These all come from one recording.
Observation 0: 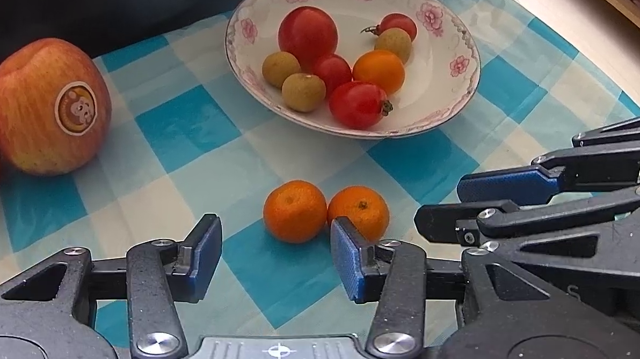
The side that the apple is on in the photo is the left.
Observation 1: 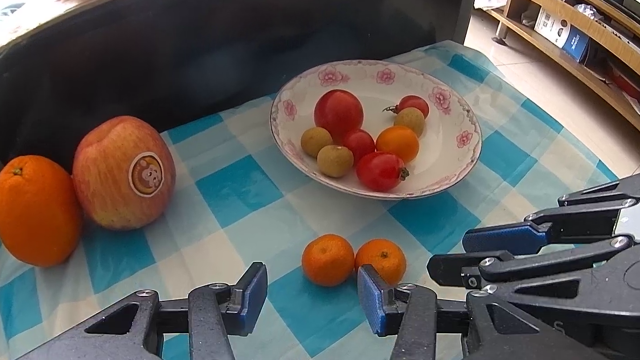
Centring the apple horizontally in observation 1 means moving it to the right.
